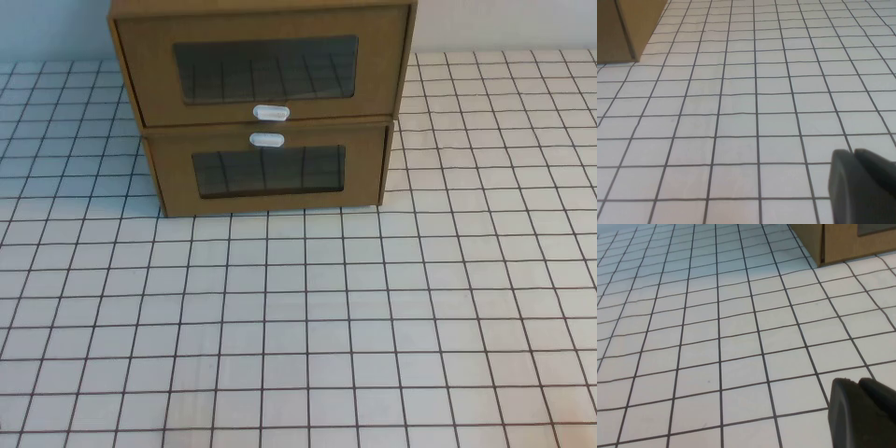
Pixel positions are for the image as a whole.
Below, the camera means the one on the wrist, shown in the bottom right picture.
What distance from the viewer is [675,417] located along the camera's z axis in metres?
0.255

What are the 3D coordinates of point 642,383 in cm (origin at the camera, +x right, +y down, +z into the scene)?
(-10.7, 4.6, 29.2)

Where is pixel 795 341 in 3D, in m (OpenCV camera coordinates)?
(0.052, 0.003, 0.303)

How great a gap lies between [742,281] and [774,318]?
100 mm

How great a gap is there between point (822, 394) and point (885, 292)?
170mm

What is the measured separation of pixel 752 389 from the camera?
266 millimetres

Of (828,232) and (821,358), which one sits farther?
(828,232)

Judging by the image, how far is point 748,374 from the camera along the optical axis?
0.280 meters

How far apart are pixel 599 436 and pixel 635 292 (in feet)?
0.798

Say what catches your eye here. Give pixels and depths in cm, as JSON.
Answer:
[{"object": "table", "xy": [736, 341], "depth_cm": 31.8}]

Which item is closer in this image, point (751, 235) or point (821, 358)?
point (821, 358)

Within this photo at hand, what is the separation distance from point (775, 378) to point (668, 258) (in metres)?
0.342

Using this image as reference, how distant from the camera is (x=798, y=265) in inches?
16.52

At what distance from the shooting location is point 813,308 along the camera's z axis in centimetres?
34.0

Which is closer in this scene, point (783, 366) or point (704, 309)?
point (783, 366)

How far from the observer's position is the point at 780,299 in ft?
1.192

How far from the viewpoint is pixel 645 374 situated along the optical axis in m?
0.301

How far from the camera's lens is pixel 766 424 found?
236mm
